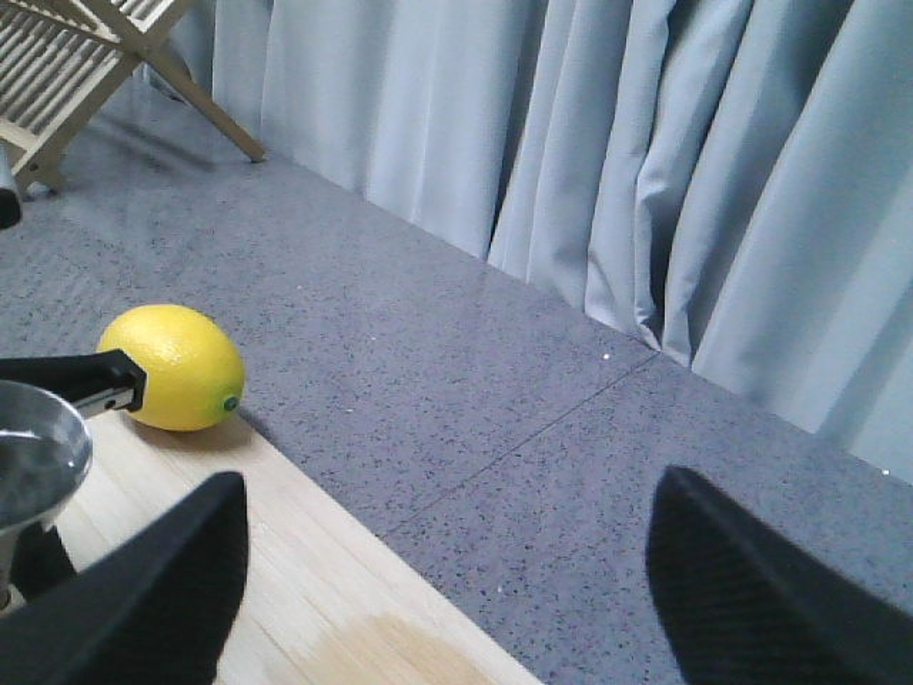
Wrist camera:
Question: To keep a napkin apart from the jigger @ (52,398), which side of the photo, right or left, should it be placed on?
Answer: right

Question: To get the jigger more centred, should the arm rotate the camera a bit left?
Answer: yes

